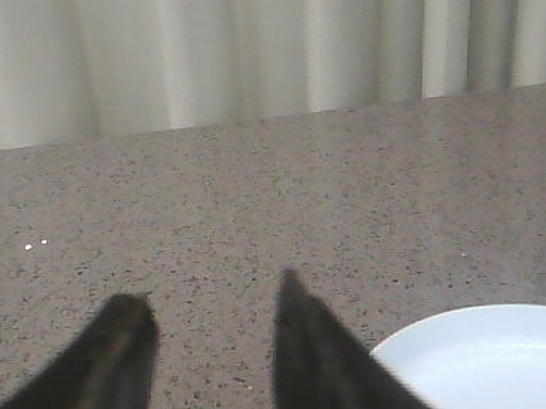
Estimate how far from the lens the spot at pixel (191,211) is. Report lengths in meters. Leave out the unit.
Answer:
0.544
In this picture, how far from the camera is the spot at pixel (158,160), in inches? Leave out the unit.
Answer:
24.6
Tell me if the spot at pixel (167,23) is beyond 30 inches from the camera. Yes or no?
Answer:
no
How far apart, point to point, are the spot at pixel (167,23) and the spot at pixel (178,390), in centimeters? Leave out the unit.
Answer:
36.5
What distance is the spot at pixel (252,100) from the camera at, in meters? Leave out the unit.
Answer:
0.702
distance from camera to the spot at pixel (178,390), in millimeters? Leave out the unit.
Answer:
383
